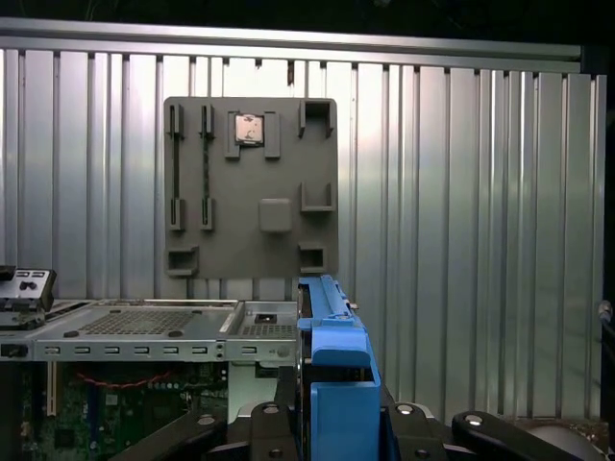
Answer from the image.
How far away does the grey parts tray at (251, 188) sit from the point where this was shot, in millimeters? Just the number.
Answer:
454
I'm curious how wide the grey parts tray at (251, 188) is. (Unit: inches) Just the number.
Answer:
7.8
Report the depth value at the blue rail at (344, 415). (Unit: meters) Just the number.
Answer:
0.113
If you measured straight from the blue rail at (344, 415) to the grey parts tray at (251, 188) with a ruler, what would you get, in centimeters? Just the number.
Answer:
36.7
